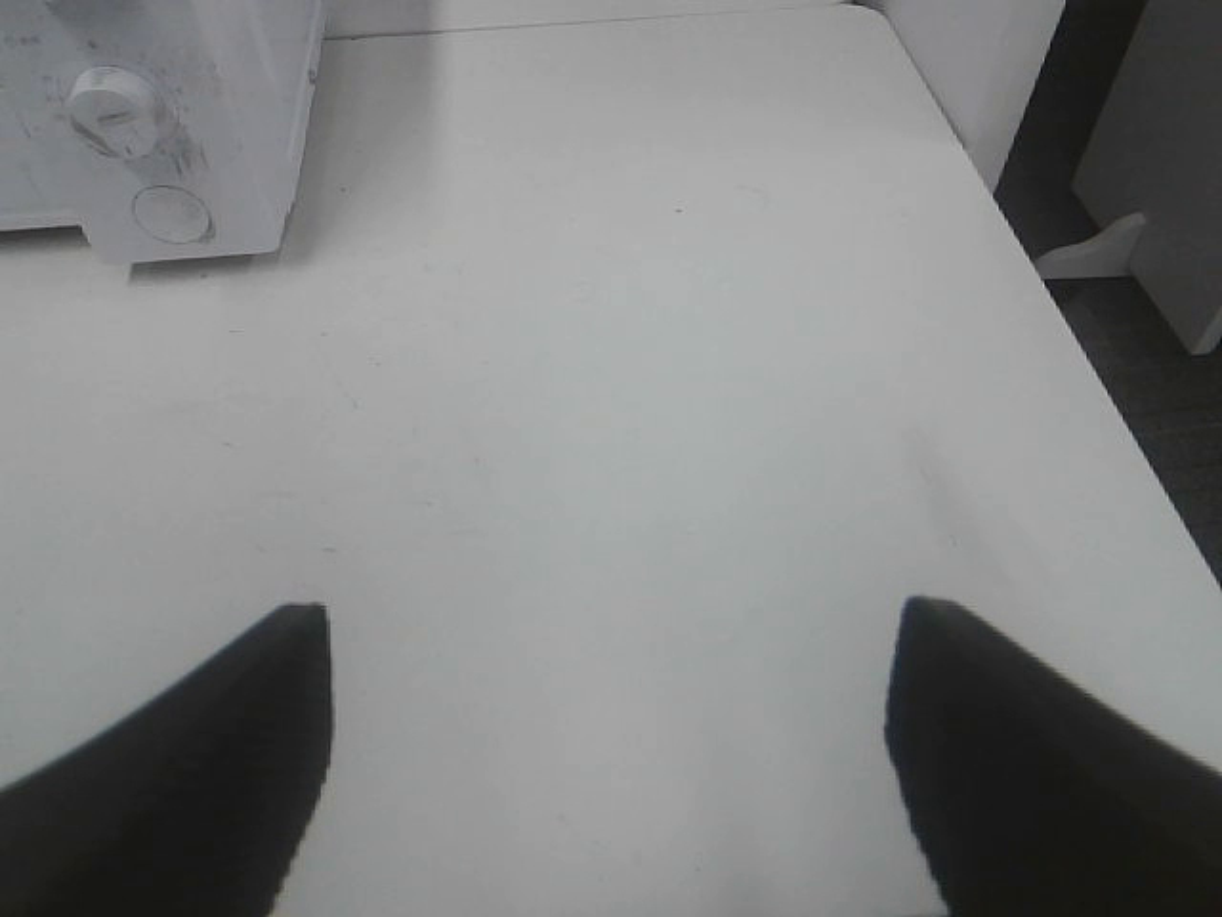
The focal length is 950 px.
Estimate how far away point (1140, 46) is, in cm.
135.4
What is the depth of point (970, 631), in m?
0.106
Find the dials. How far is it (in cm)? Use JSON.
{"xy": [115, 106], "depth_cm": 41.5}
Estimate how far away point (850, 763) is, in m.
0.344
